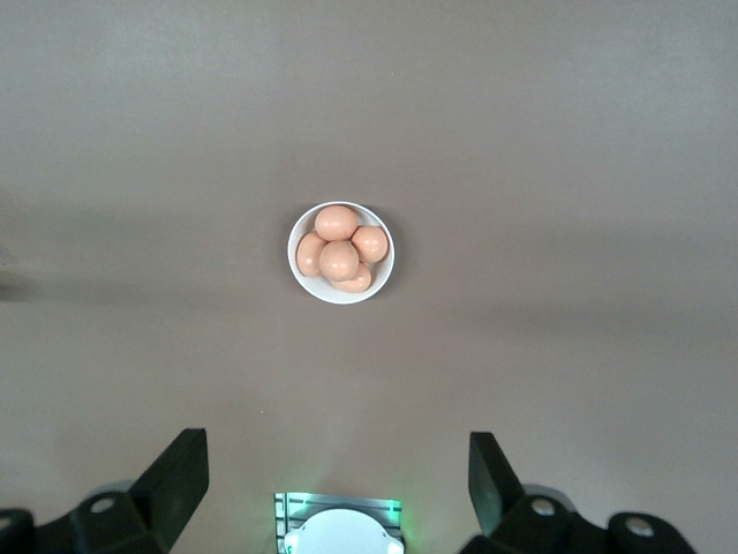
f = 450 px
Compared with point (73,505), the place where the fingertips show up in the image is higher.
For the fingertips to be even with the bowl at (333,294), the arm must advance 0.368 meters.
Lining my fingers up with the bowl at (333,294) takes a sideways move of 0.031 meters left.
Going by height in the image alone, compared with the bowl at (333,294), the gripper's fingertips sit lower.
